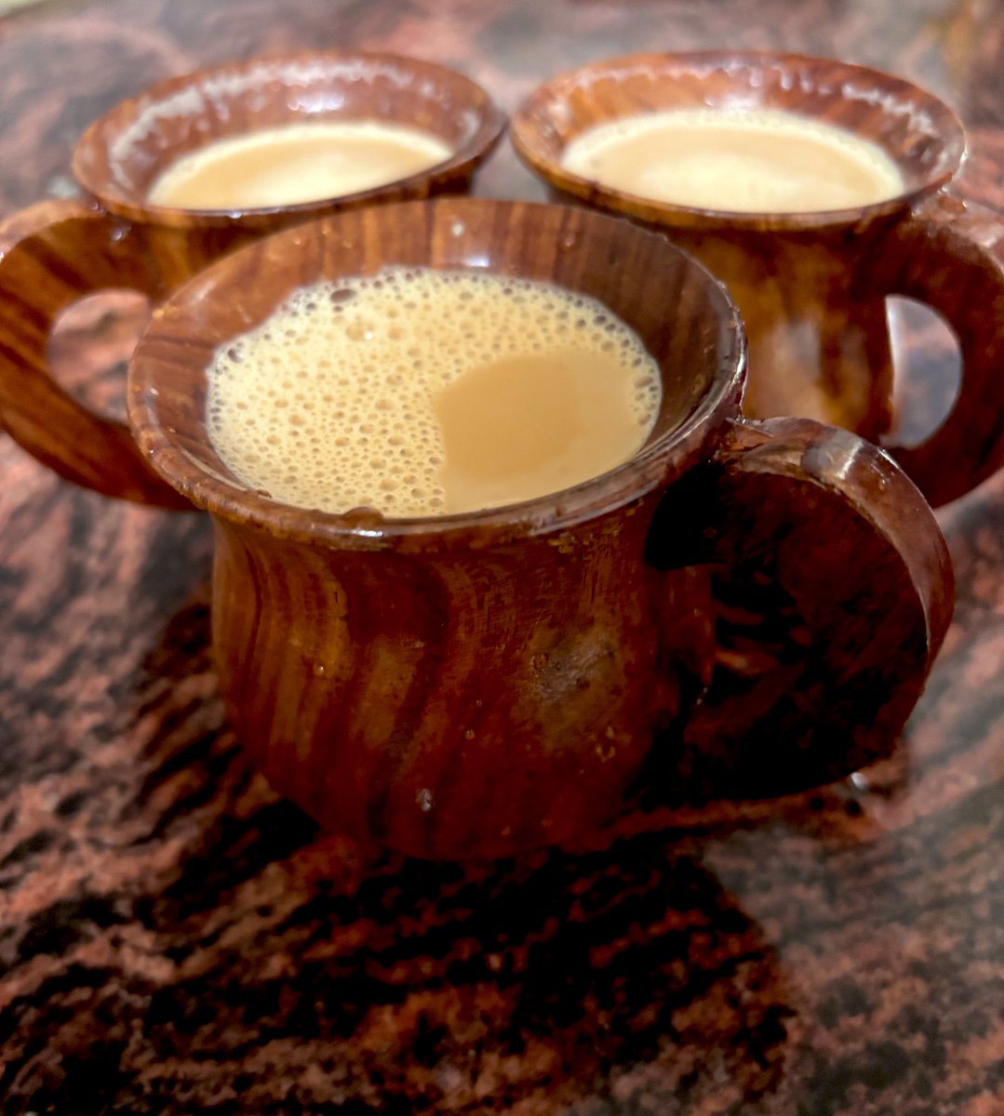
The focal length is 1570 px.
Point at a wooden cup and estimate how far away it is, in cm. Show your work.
Position in the image: (537, 587)
Opposite edges: (109, 486), (946, 620)
Apparent span = √((946 - 109)² + (620 - 486)²) = 848 px
Actual span ≈ 11.7 cm
Depth = focal length · actual span / apparent span = 1570 · 11.7 / 848 = 21.7 cm
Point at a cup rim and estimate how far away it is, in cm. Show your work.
Position in the image: (453, 524)
Opposite edges: (140, 447), (740, 403)
Apparent span = √((740 - 140)² + (447 - 403)²) = 602 px
Actual span ≈ 7.5 cm
Depth = focal length · actual span / apparent span = 1570 · 7.5 / 602 = 19.6 cm
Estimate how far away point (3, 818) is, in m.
0.253
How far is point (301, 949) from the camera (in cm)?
23.2
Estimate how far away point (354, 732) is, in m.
0.221
